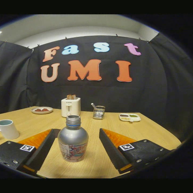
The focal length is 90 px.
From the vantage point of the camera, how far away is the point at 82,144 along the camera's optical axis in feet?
0.532

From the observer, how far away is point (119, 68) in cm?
90.8

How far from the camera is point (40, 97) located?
3.406 feet

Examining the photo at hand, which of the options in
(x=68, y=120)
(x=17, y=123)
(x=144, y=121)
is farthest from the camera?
(x=144, y=121)

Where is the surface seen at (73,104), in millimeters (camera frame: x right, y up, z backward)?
(-168, -70, -638)

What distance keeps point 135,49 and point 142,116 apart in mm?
869

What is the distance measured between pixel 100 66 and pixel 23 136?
37.79 inches

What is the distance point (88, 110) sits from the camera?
3.214 ft

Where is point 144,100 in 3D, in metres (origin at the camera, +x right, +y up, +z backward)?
(0.568, -0.040, -0.920)

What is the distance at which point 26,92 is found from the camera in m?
0.952

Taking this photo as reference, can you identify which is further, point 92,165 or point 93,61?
point 93,61

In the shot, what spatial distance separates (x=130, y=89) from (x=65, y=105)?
0.707m

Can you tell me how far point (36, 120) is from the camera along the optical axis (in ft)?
1.546

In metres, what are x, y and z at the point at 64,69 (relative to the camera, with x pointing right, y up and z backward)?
(-0.373, 0.385, -0.964)

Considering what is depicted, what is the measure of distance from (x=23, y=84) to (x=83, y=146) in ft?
4.139

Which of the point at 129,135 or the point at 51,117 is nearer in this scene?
the point at 129,135

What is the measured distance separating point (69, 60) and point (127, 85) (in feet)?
2.470

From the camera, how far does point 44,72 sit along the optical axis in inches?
39.22

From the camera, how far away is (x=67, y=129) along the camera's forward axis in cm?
16.6

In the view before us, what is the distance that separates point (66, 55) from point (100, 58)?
1.367 ft

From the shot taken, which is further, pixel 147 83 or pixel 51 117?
pixel 147 83

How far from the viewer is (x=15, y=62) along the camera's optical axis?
0.711 metres

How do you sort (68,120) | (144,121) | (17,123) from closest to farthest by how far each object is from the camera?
1. (68,120)
2. (17,123)
3. (144,121)
